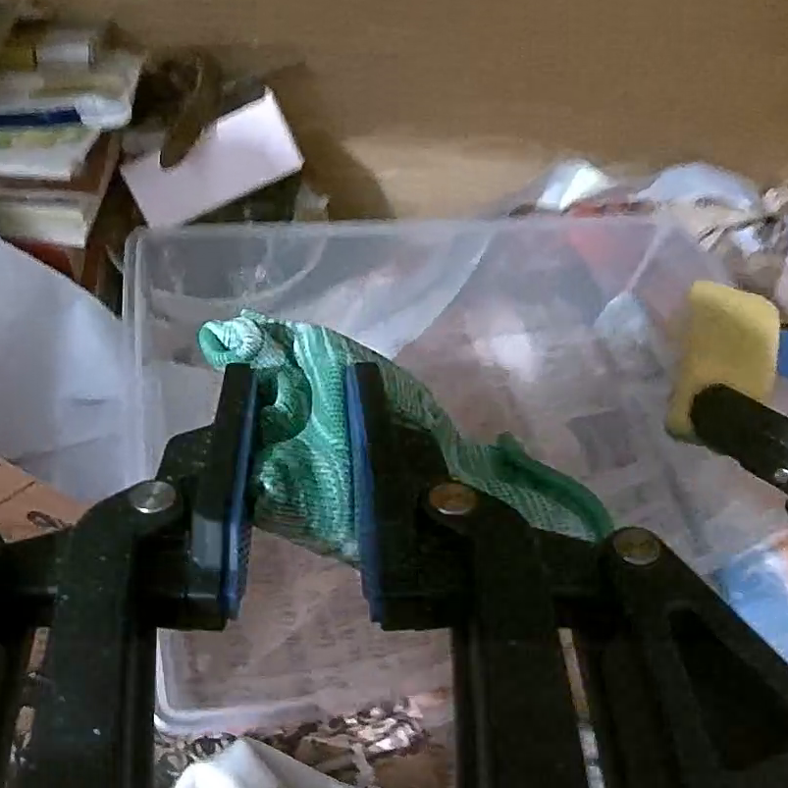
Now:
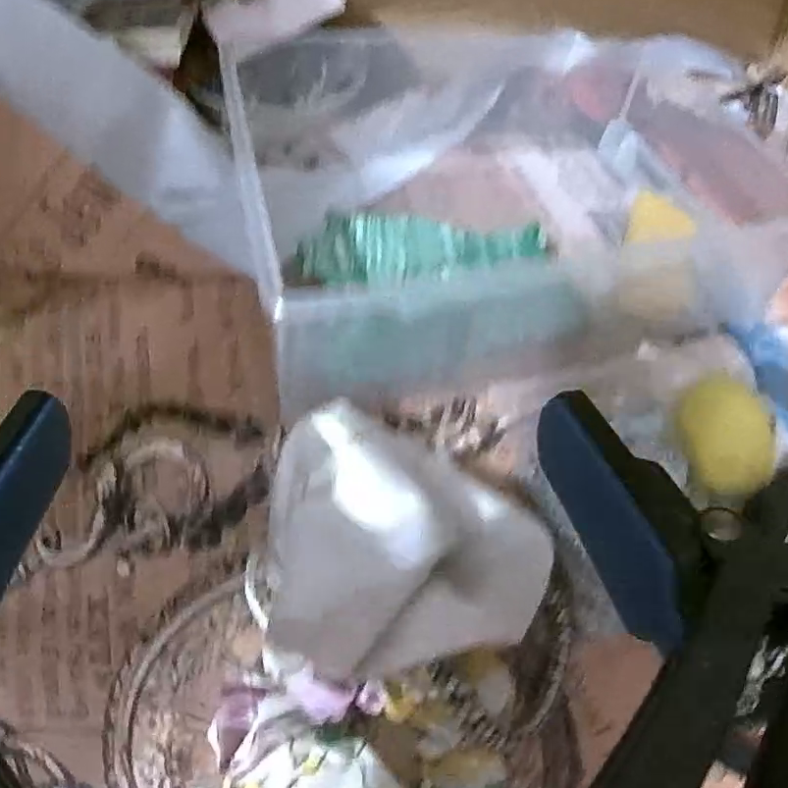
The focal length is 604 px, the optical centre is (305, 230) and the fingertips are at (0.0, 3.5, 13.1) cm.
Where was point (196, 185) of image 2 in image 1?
[107, 397]
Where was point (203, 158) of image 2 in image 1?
[113, 364]
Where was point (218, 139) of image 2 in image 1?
[133, 336]
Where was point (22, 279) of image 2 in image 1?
out of view
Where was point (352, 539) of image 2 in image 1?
out of view
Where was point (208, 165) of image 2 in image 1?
[119, 372]
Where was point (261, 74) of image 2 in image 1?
[188, 254]
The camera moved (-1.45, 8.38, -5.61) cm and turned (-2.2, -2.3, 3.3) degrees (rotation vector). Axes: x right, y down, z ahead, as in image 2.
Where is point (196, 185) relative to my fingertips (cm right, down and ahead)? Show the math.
Same point in image 1: (107, 397)
Lens distortion: large, but it has little effect on this depth
Without the rotation = (107, 397) rotated by (2.2, 2.3, -3.3) degrees = (144, 381)
Disparity in y = 381 - 185 = 196 px
Pixels from centre = 381 - 230 = 151 px
Depth = (focal length * move down - pixels from centre * move ahead) / disparity = (604 * 8.38 - 151 * (-5.61)) / 196 = (5061.52 - (-847.11)) / 196 = 5908.63 / 196 = 30.1 cm
Right of the camera = (x - centre x) * depth / focal length = (196 - 305) * 30.1 / 604 = -5.4 cm
Down from the camera = (y - centre y) * depth / focal length = (185 - 230) * 30.1 / 604 = -2.2 cm
Offset = (right, down, depth) - fingertips = (-5.4, -2.2, 30.1) - (0.0, 3.5, 13.1) = (-5.4, -5.7, 17.0) cm
Is that point where the fingertips would close? no
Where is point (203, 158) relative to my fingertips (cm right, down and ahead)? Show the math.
Same point in image 1: (113, 364)
Lens distortion: small
Without the rotation = (113, 364) rotated by (2.2, 2.3, -3.3) degrees = (148, 348)
Disparity in y = 348 - 158 = 190 px
Pixels from centre = 348 - 230 = 118 px
Depth = (focal length * move down - pixels from centre * move ahead) / disparity = (604 * 8.38 - 118 * (-5.61)) / 190 = (5061.52 - (-661.98)) / 190 = 5723.5 / 190 = 30.1 cm
Right of the camera = (x - centre x) * depth / focal length = (203 - 305) * 30.1 / 604 = -5.1 cm
Down from the camera = (y - centre y) * depth / focal length = (158 - 230) * 30.1 / 604 = -3.6 cm
Offset = (right, down, depth) - fingertips = (-5.1, -3.6, 30.1) - (0.0, 3.5, 13.1) = (-5.1, -7.1, 17.0) cm
Is that point where the fingertips would close? no
